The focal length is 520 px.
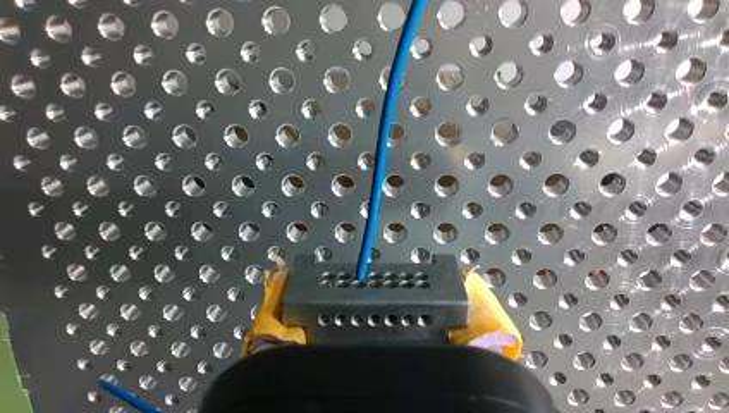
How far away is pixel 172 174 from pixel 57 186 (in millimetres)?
50

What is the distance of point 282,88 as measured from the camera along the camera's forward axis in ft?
0.625

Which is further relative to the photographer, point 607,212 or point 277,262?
point 277,262

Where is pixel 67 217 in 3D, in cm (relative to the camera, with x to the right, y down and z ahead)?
(-12.5, -0.1, 21.8)

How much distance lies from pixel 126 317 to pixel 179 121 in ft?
0.326

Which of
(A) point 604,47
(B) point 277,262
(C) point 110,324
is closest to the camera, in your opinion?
(A) point 604,47

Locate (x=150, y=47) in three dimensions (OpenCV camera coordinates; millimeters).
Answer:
(-78, -62, 187)

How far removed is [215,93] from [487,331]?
0.132 metres

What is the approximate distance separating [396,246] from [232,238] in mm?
68

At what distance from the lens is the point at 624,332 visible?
0.218 meters

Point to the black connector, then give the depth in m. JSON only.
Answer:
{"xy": [373, 298], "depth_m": 0.123}

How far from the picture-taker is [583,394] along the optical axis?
0.234 meters

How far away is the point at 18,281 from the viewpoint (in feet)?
0.766

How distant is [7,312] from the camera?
0.790 ft

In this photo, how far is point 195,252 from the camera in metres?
0.220

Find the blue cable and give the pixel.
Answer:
(382, 147)

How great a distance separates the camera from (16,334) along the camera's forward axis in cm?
24.6

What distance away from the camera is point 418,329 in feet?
0.402

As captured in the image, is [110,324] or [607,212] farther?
[110,324]
